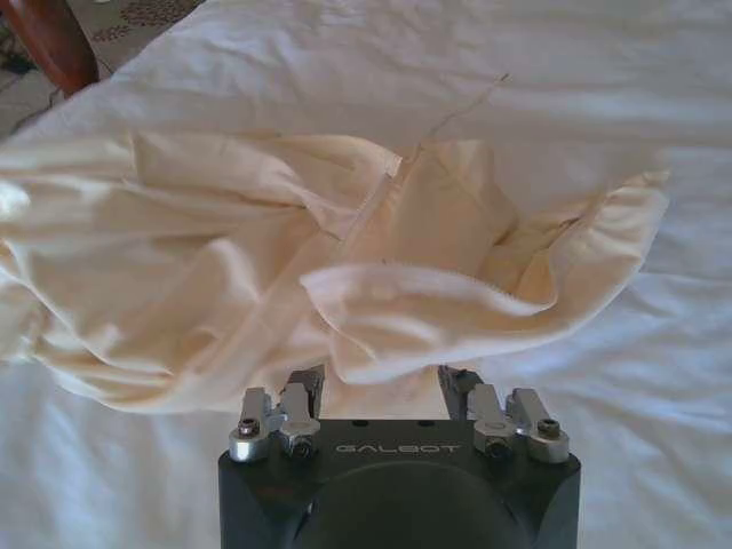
**Is the spot at x=86, y=392 or the spot at x=511, y=21 the nearer one?
[A] the spot at x=511, y=21
[B] the spot at x=86, y=392**
[B] the spot at x=86, y=392

**Depth estimate for the spot at x=141, y=384, please.
[A] 60.5 cm
[B] 17.2 cm
[C] 32.2 cm
[D] 9.1 cm**
[C] 32.2 cm

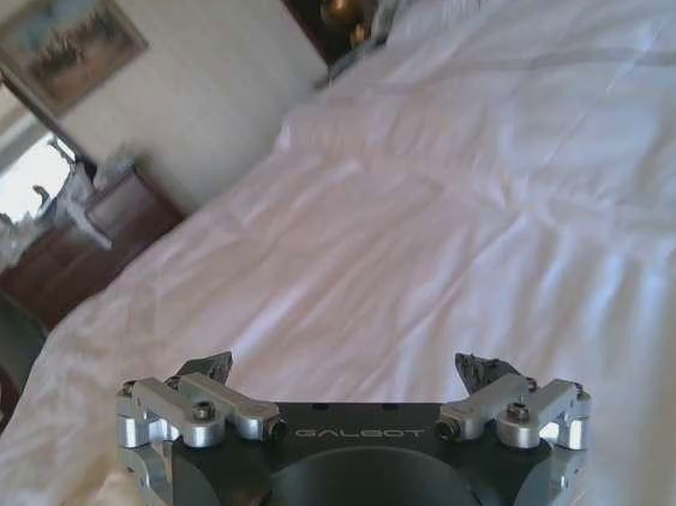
**Is the spot at x=234, y=255 or the spot at x=9, y=205 the nearer one?
[A] the spot at x=234, y=255
[B] the spot at x=9, y=205**
[A] the spot at x=234, y=255

**Depth estimate for the spot at x=17, y=176, please.
[A] 303.6 cm
[B] 621.1 cm**
[A] 303.6 cm

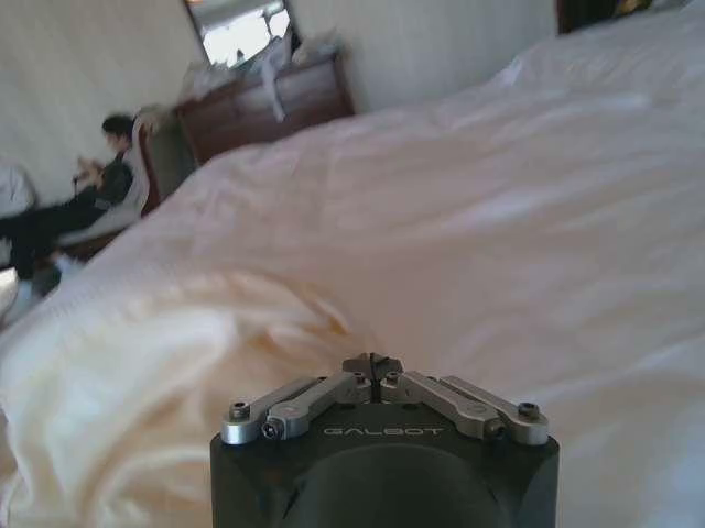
**Is the spot at x=97, y=194 or the spot at x=96, y=140 the nearer one?
[A] the spot at x=96, y=140
[B] the spot at x=97, y=194**
[B] the spot at x=97, y=194

**Depth estimate for the spot at x=50, y=26, please.
[A] 36.0 cm
[B] 304.5 cm
[C] 73.4 cm
[D] 149.5 cm**
[B] 304.5 cm

